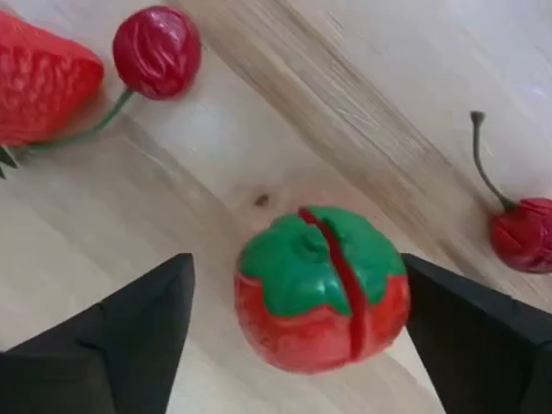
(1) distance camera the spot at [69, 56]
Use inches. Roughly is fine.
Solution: 4 inches.
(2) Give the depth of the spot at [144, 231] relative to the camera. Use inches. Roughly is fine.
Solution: 5 inches.
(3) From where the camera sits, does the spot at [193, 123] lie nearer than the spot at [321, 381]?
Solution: Yes.
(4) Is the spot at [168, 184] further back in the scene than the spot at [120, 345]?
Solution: Yes.
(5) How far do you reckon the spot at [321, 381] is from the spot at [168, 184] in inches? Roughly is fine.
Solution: 3 inches.
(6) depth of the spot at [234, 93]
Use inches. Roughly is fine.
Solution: 4 inches.
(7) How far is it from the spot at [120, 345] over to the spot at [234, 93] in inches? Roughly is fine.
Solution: 3 inches.
